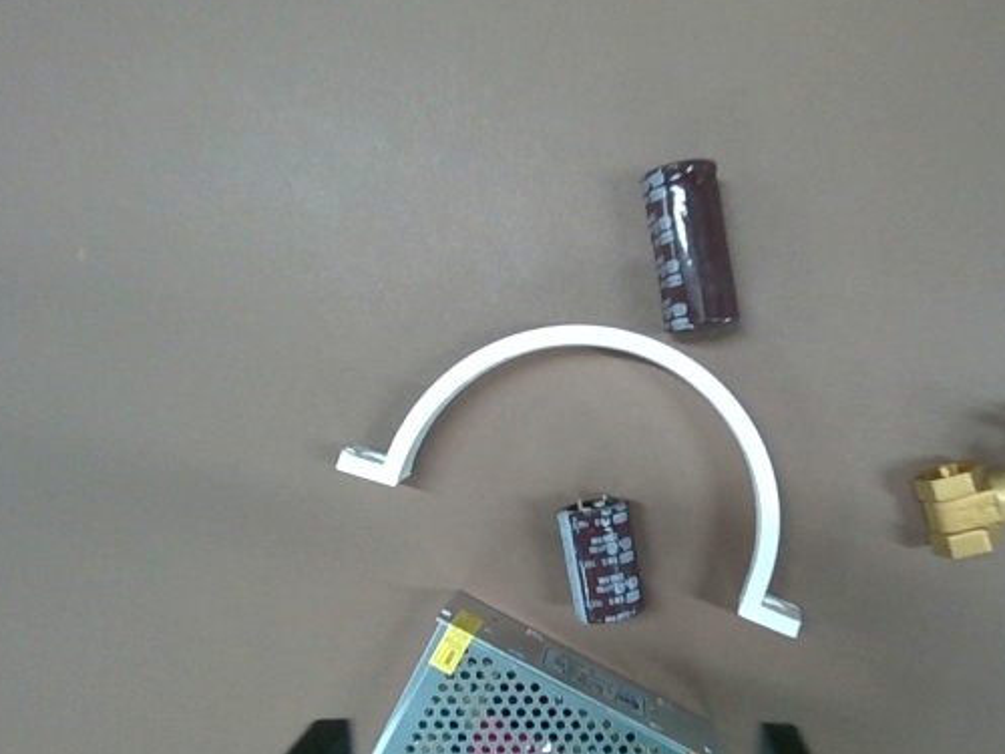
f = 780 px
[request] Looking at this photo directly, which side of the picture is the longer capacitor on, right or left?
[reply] Right
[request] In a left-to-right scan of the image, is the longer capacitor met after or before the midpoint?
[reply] After
